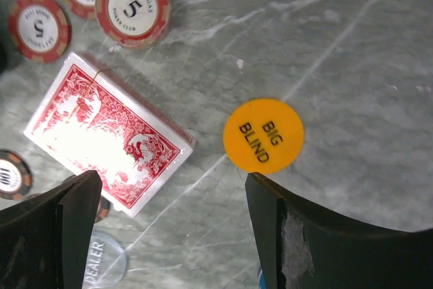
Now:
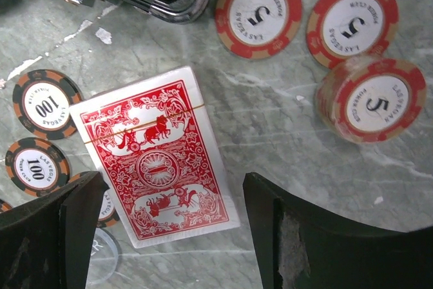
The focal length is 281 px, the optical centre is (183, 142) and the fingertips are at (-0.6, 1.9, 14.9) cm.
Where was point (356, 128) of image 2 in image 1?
[140, 35]
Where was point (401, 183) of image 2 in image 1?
[240, 36]
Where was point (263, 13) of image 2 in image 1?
[39, 25]
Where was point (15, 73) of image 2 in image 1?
out of view
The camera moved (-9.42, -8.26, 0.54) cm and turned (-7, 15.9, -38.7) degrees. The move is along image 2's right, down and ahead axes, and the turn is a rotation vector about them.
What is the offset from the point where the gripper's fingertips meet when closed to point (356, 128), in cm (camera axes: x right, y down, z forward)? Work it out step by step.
In image 1: (140, 35)
Lens distortion: small
Without the rotation = (140, 35) rotated by (7, -15.9, 38.7) degrees = (156, -41)
Disparity in x = 156 - 356 = -200 px
Pixels from centre = 156 - 183 = -27 px
Depth = (focal length × move right - pixels from centre × move ahead) / disparity = (281 × (-9.42) - (-27) × 0.54) / (-200) = (-2647.02 - (-14.58)) / (-200) = -2632.44 / (-200) = 13.2 cm
Right of the camera = (x - centre x) × depth / focal length = (356 - 183) × 13.2 / 281 = 8.1 cm
Down from the camera = (y - centre y) × depth / focal length = (128 - 142) × 13.2 / 281 = -0.7 cm
Offset = (right, down, depth) - fingertips = (8.1, -0.7, 13.2) - (-0.6, 1.9, 14.9) = (8.7, -2.6, -1.7) cm
Would closing now pinch that exact spot? no
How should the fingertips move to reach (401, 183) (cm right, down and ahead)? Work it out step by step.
In image 1: (240, 36)
Lens distortion: small
Without the rotation = (240, 36) rotated by (7, -15.9, 38.7) degrees = (232, 38)
Disparity in x = 232 - 401 = -169 px
Pixels from centre = 232 - 183 = 49 px
Depth = (focal length × move right - pixels from centre × move ahead) / disparity = (281 × (-9.42) - 49 × 0.54) / (-169) = (-2647.02 - 26.46) / (-169) = -2673.48 / (-169) = 15.8 cm
Right of the camera ≈ 12.4 cm
Down from the camera ≈ 2.4 cm
Offset = (right, down, depth) - fingertips = (12.4, 2.4, 15.8) - (-0.6, 1.9, 14.9) = (13.0, 0.5, 0.9) cm
Would closing now pinch that exact spot? no
